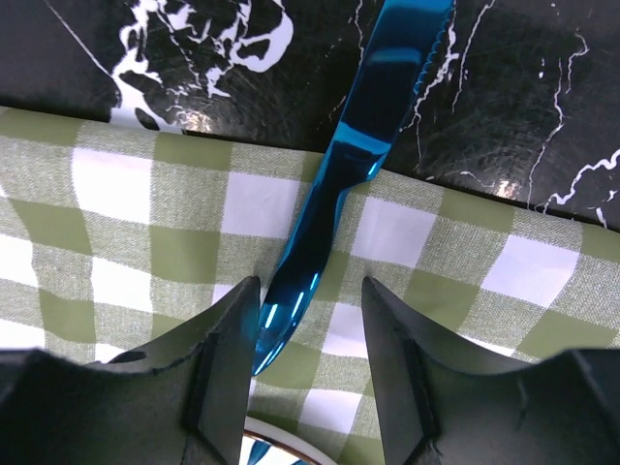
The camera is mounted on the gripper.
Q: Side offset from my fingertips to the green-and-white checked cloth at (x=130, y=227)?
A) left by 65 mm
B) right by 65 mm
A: A
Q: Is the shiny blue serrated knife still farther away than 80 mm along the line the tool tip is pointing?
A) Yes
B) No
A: B
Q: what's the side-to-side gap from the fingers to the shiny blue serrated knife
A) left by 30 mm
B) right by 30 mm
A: B
